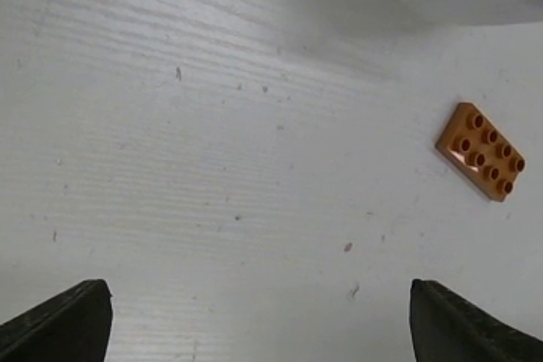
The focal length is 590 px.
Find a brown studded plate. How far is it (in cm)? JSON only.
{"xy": [474, 145], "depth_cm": 34.6}
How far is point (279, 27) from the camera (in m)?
0.279
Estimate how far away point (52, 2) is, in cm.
22.8
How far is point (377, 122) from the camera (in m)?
0.318
